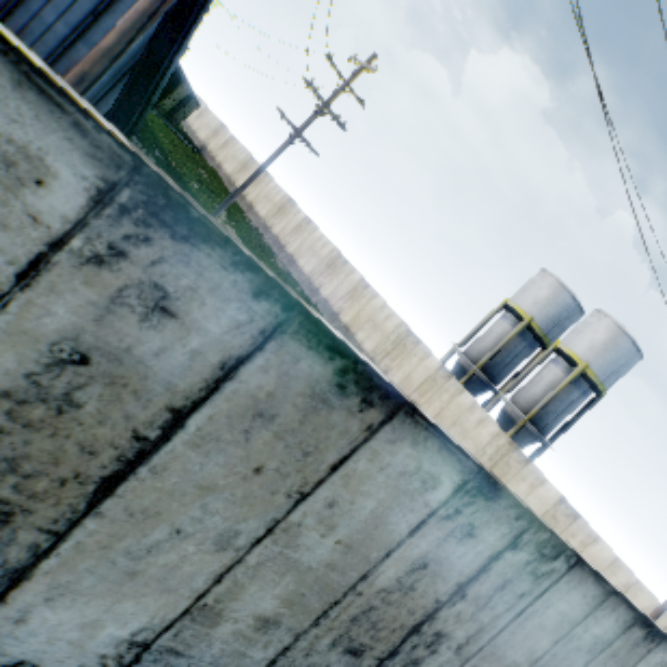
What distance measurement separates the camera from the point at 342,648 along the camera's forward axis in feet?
21.0

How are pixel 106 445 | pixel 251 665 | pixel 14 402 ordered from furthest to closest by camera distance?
pixel 251 665, pixel 106 445, pixel 14 402

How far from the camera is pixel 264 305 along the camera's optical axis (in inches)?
172

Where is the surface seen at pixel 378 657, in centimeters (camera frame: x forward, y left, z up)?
(671, -47, -332)

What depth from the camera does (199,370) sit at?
4430 millimetres

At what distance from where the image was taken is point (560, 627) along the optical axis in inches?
310

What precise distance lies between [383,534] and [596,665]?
17.7 feet

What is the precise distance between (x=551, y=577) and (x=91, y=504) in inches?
197

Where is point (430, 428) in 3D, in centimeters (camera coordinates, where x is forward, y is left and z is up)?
(539, -79, -78)

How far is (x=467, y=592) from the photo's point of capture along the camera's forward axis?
6738 mm

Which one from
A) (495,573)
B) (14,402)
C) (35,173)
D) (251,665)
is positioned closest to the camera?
(35,173)

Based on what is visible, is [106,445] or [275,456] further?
[275,456]

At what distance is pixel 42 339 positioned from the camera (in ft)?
13.2

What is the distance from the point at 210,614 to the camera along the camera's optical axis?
5.52 metres

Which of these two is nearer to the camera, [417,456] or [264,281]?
[264,281]

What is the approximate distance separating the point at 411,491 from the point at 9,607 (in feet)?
9.74

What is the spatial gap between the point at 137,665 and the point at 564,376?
36396mm

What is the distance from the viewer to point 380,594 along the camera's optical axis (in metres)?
6.22

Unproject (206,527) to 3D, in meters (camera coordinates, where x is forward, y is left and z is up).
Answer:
(5.06, 0.89, -1.43)

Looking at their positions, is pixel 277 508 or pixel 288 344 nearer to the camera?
pixel 288 344

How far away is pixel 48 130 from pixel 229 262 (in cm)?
107

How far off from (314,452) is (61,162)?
2.48 m

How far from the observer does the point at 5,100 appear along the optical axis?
3454 mm
